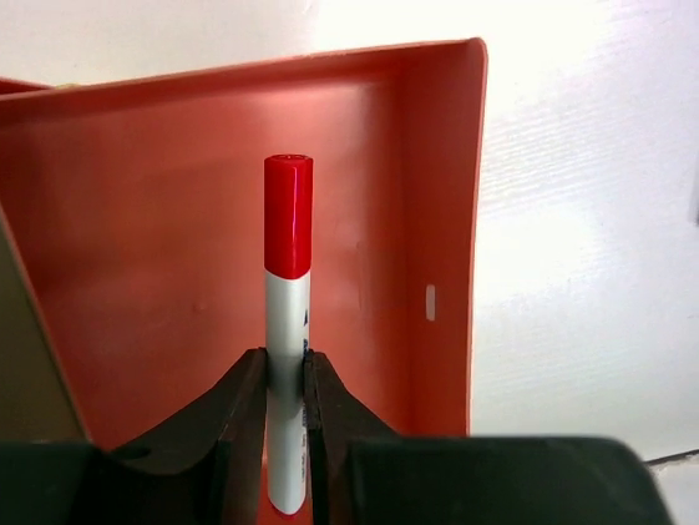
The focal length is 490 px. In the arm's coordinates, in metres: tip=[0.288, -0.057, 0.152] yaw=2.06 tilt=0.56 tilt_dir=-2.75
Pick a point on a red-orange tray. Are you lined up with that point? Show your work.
Red-orange tray: at (140, 276)
Going straight down, the gripper lands at: (282, 360)
Offset right in the image ≈ -0.058 m
Offset up in the image ≈ 0.010 m
Image right, in the arm's axes = (cos(yaw), sin(yaw)) = (cos(2.06), sin(2.06)) = (-0.470, 0.883)
Image up, in the arm's axes = (-sin(yaw), cos(yaw)) = (-0.883, -0.470)
Move = offset right × image right + offset up × image up = -0.058 × (-0.470, 0.883) + 0.010 × (-0.883, -0.470) = (0.018, -0.056) m
New position = tip + move = (0.288, -0.057) + (0.018, -0.056) = (0.306, -0.113) m
Distance to move = √(0.018² + (-0.056)²) = 0.059 m
Lined up (within 0.02 m)? 0.059 ≥ 0.02, so no
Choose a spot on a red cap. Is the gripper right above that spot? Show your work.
Red cap: at (289, 238)
Going straight down, the gripper lands at: (282, 360)
Offset right in the image ≈ 0.002 m
Offset up in the image ≈ 0.041 m
Image right, in the arm's axes = (cos(yaw), sin(yaw)) = (cos(2.06), sin(2.06)) = (-0.470, 0.883)
Image up, in the arm's axes = (-sin(yaw), cos(yaw)) = (-0.883, -0.470)
Move = offset right × image right + offset up × image up = 0.002 × (-0.470, 0.883) + 0.041 × (-0.883, -0.470) = (-0.037, -0.018) m
New position = tip + move = (0.288, -0.057) + (-0.037, -0.018) = (0.251, -0.075) m
Distance to move = √((-0.037)² + (-0.018)²) = 0.041 m
Lined up (within 0.02 m)? 0.041 ≥ 0.02, so no
